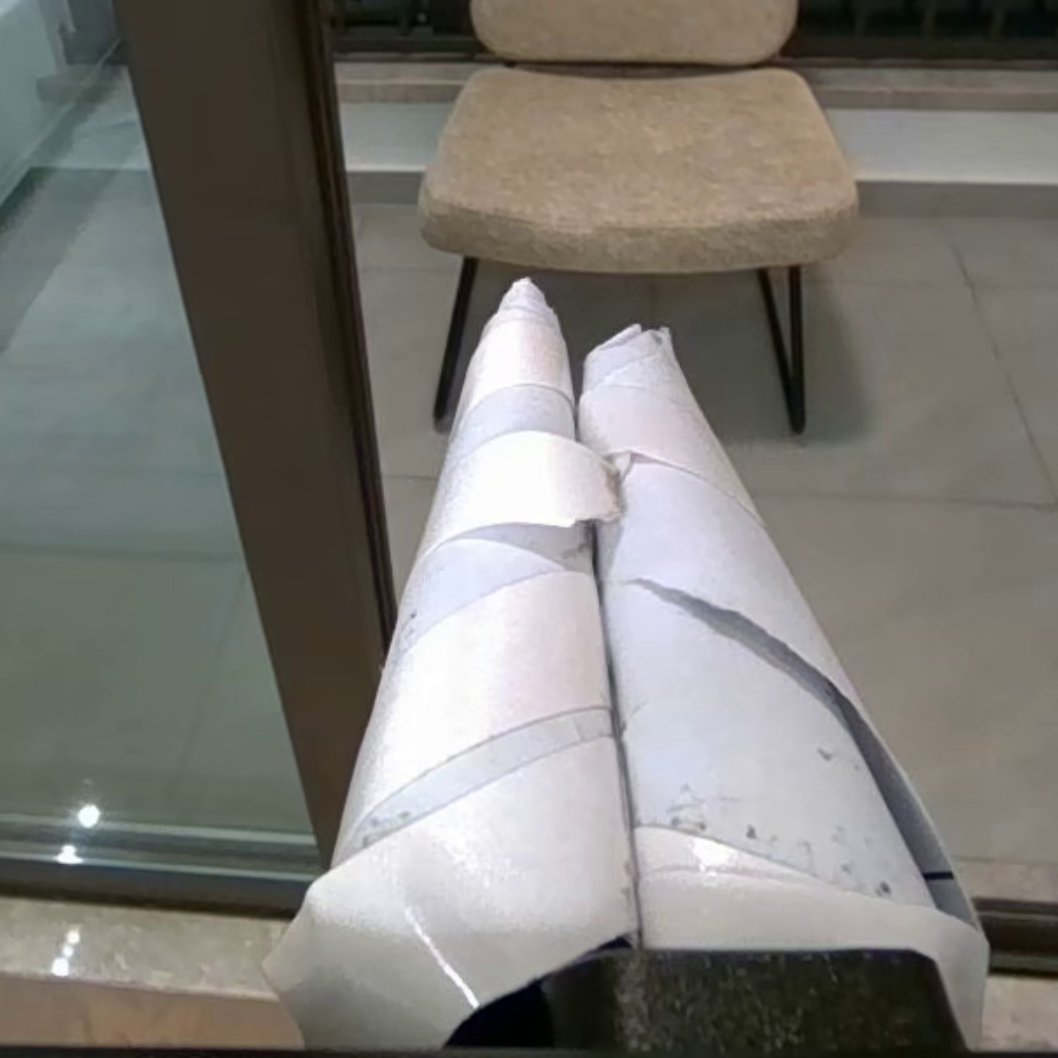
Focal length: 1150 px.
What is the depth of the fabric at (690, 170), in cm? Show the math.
Physical size ≈ 63.6 cm
Opposite edges: (430, 169), (850, 172)
Size in the image = √((850 − 430)² + (172 − 169)²) = 420 px
Distance from the camera = focal length × physical size ÷ size in the image = 1150 × 63.6 ÷ 420 = 174.1 cm
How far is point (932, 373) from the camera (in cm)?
200.1
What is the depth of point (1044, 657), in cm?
154.9
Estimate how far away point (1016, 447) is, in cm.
185.6
